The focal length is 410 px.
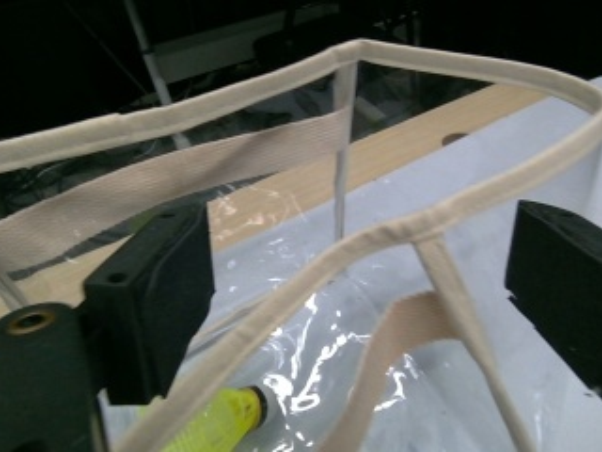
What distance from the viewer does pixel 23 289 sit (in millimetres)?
203

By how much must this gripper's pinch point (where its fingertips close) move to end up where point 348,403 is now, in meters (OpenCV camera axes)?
(-0.003, 0.057, 0.024)

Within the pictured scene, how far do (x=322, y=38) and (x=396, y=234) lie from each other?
126.6 centimetres

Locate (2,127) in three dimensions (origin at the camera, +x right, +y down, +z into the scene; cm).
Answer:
(-105.8, -35.2, 153.3)

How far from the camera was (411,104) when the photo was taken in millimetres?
1594

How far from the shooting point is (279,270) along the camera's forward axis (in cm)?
36.5

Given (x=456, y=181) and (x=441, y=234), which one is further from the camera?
(x=456, y=181)

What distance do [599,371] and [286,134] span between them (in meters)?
0.179

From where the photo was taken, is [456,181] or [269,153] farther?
[456,181]

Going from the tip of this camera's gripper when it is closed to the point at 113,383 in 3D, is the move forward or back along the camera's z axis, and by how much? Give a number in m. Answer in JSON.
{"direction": "back", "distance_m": 0.034}

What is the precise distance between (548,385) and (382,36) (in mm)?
1204

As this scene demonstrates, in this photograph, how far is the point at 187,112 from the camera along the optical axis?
0.170 m

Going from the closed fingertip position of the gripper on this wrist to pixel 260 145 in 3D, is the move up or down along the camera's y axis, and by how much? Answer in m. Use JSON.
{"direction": "up", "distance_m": 0.045}

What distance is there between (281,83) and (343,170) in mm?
91

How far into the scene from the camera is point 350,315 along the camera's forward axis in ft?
1.058

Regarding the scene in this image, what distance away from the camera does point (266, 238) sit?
0.393 metres

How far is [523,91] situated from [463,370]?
457mm

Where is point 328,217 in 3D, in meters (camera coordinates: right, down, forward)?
(0.028, -0.008, 0.404)

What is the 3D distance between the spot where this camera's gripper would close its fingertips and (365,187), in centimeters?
32.3

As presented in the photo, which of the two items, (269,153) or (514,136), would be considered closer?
(269,153)

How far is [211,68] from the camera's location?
1.495 m

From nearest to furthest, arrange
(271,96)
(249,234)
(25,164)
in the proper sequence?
(25,164)
(271,96)
(249,234)

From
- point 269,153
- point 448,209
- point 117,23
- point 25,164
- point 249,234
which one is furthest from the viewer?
point 117,23

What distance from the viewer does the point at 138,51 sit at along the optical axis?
152.4 centimetres

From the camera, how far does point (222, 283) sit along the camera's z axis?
36.3 cm

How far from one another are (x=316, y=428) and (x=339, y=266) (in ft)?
0.541

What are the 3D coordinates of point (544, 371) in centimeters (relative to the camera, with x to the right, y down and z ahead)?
(17.1, 10.3, 27.3)
